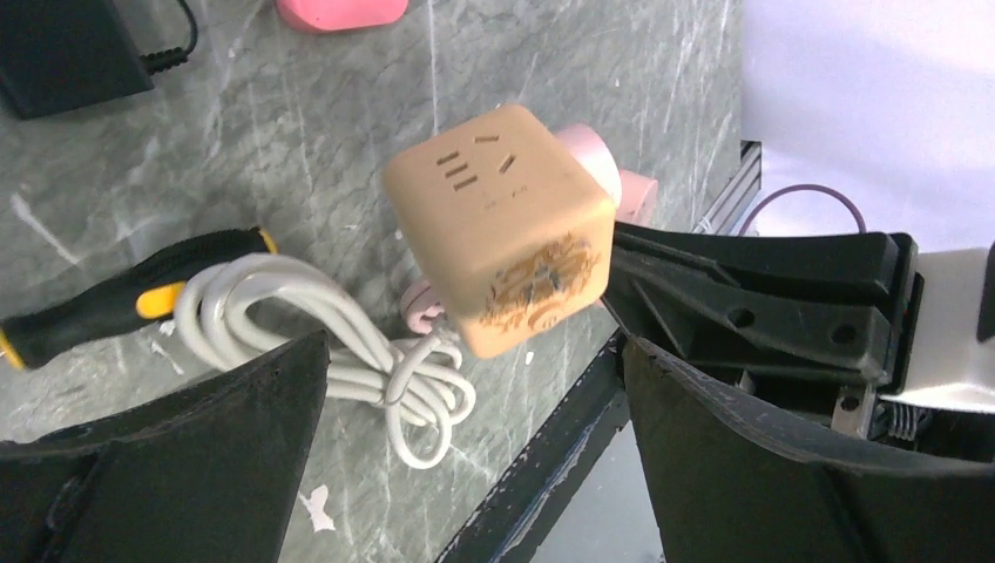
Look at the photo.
Counting sideways only, which of the black power adapter at (74, 65) or the tan cube socket at (502, 208) sits farther from the left side of the frame?
=> the tan cube socket
Is the gripper's left side, from the camera's view, the side facing the black power adapter at (74, 65)?
=> yes
If you crop this photo a little at a time from the bottom edge, which of the black-and-yellow screwdriver at (129, 302) or the tan cube socket at (502, 208) gets cut off first?
=> the black-and-yellow screwdriver
Suppose the image is rotated 180 degrees. Which of the black power adapter at (74, 65) or the tan cube socket at (502, 208) would end up nearer the top edge?
=> the tan cube socket
If the picture were flipped upside down, would the black power adapter at (74, 65) be above the black-and-yellow screwdriver at (129, 302)?
=> no
